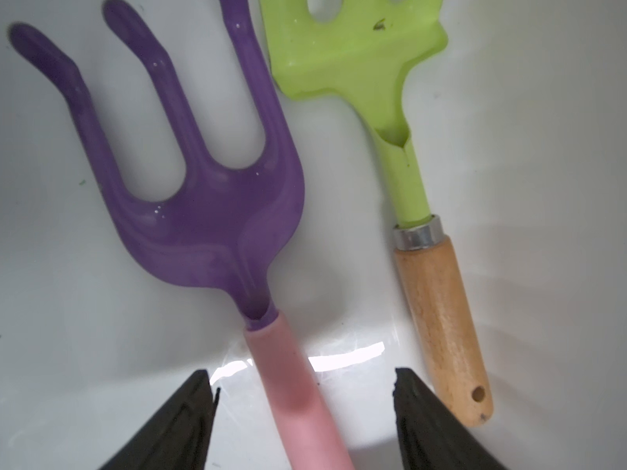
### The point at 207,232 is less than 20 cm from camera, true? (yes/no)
Yes

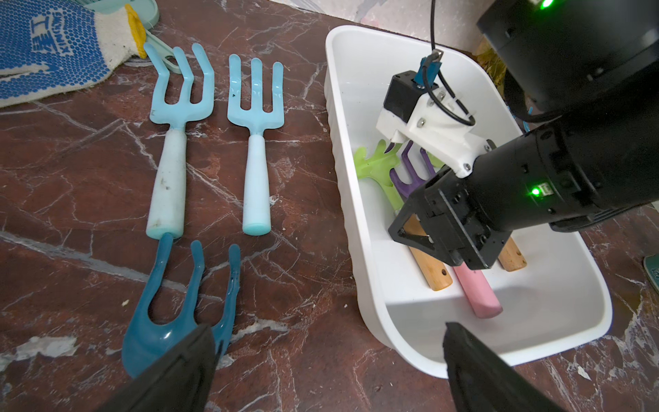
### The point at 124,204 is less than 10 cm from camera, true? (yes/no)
No

